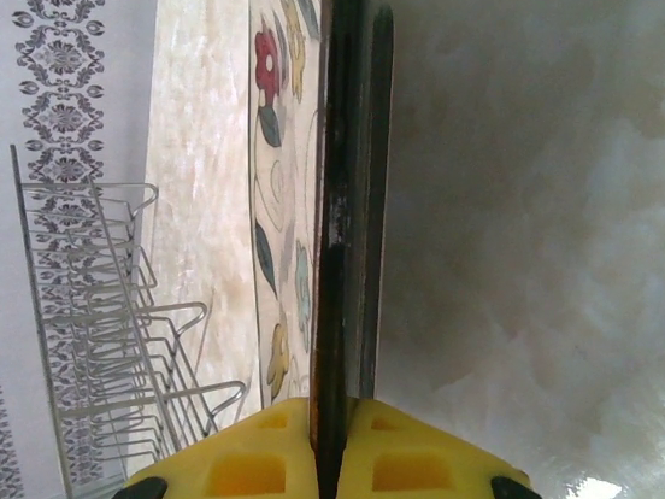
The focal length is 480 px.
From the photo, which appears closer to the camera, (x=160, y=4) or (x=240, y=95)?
(x=240, y=95)

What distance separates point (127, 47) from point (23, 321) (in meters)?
0.375

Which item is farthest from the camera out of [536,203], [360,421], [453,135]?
[453,135]

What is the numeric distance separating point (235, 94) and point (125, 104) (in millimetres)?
237

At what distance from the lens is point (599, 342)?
13.0 cm

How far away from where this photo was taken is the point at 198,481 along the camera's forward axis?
0.061 meters

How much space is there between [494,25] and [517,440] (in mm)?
130

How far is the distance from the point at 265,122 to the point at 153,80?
224mm

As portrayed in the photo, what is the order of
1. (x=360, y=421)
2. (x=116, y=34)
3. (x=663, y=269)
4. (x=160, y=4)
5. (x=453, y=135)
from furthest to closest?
1. (x=116, y=34)
2. (x=160, y=4)
3. (x=453, y=135)
4. (x=663, y=269)
5. (x=360, y=421)

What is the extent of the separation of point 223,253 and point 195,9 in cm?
17.2

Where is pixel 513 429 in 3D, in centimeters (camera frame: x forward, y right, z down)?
(15.6, 5.9, 5.9)

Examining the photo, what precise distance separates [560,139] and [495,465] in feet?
0.316

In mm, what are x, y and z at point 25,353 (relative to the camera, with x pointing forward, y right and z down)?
(621, -415, 141)

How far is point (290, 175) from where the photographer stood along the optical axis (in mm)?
246

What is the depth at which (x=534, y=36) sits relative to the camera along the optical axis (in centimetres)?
13.3

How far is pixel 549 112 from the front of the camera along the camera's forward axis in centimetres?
13.2

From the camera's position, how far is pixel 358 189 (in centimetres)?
7.6

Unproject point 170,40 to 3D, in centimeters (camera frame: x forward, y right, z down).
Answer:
(37.3, -13.0, -16.8)

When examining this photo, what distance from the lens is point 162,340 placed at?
0.528 metres

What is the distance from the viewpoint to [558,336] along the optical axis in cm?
13.9

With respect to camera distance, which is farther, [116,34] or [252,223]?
[116,34]

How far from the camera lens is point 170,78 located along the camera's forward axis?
15.21 inches

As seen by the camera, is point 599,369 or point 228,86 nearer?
point 599,369
